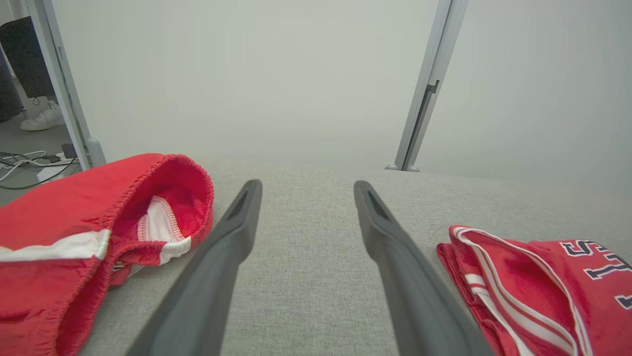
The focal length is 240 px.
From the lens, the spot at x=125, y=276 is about 8.1 in away.
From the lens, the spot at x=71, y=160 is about 43.1 in away.
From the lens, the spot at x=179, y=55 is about 24.9 in away.
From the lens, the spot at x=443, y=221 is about 12.5 in away.
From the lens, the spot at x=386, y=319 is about 8.0 in away.
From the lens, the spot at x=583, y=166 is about 29.0 in away.
